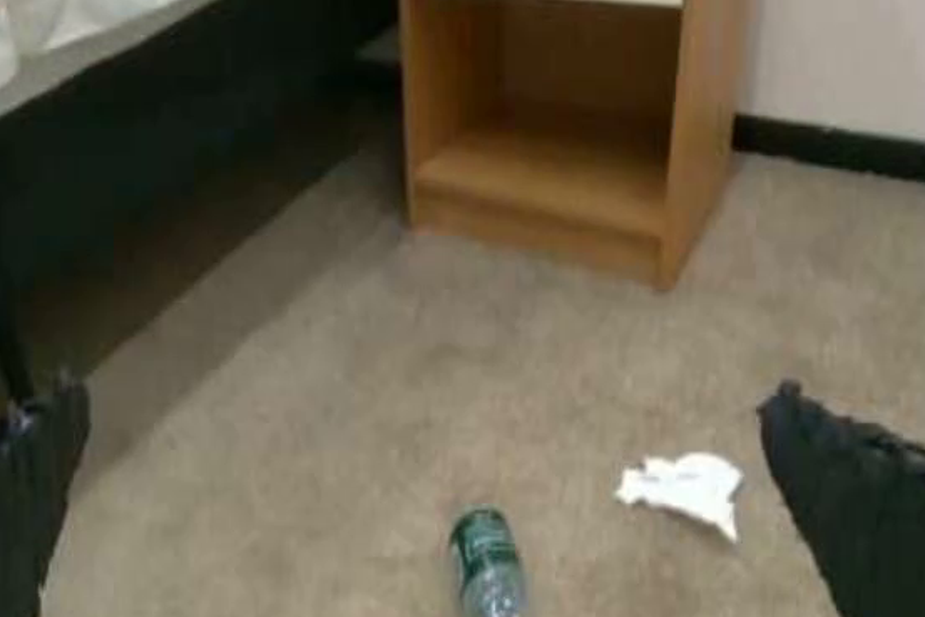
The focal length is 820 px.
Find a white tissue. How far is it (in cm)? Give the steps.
Position in the image: (698, 482)
Opposite edges: (678, 511), (698, 453)
Size in the image = √((698 - 678)² + (511 - 453)²) = 61 px
Real size ≈ 6.1 cm
Depth = focal length × real size / size in the image = 820 × 6.1 / 61 = 82.0 cm
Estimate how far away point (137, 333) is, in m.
1.11
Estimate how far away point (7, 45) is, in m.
0.69
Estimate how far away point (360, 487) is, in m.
0.86
